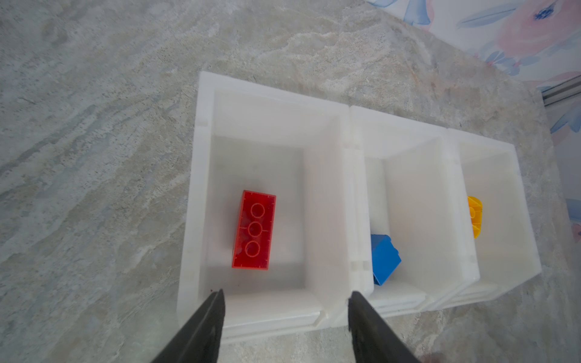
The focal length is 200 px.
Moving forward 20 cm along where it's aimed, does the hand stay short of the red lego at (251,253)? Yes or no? No
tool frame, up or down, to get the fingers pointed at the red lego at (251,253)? Down
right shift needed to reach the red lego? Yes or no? No
